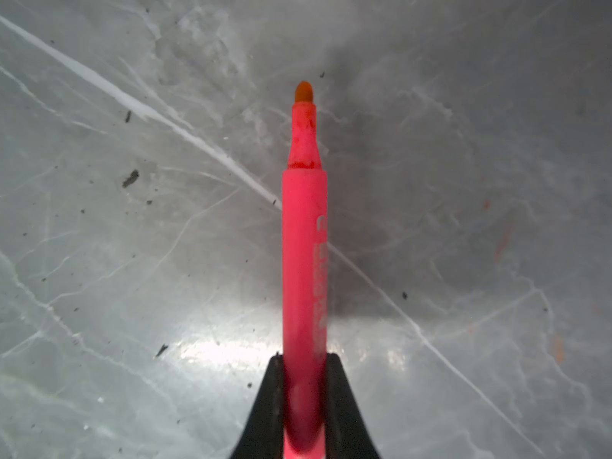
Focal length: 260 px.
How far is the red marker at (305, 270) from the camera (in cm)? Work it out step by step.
Real size: about 1.3 cm
Opposite edges: (283, 270), (327, 270)
Size in the image = 327 - 283 = 44 px
Depth = focal length * real size / size in the image = 260 * 1.3 / 44 = 7.7 cm
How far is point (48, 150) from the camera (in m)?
0.115
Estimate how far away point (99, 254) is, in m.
0.121
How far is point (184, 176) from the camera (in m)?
0.112
